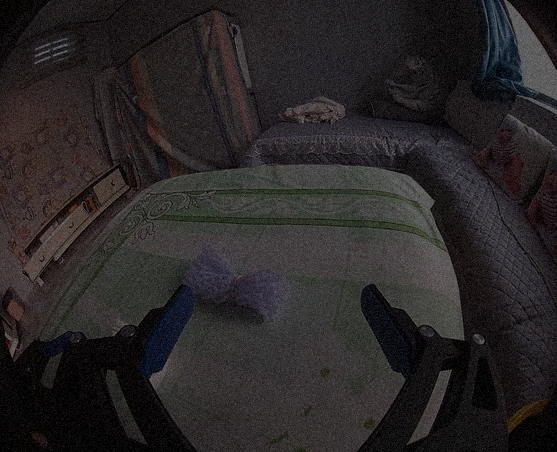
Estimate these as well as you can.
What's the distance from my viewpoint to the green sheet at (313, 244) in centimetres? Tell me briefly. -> 28.0 centimeters or so.
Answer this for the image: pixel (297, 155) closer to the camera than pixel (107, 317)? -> No.
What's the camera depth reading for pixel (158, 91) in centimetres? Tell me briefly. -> It's 151.1 centimeters away.
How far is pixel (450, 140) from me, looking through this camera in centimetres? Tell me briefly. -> 92.9 centimeters from the camera.
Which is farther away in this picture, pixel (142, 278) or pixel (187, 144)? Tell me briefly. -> Pixel (187, 144) is deeper.
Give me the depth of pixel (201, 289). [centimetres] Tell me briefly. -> About 22.0 centimeters from the camera.
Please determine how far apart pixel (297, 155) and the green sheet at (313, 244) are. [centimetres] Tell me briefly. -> Looks like 98.3 centimeters.
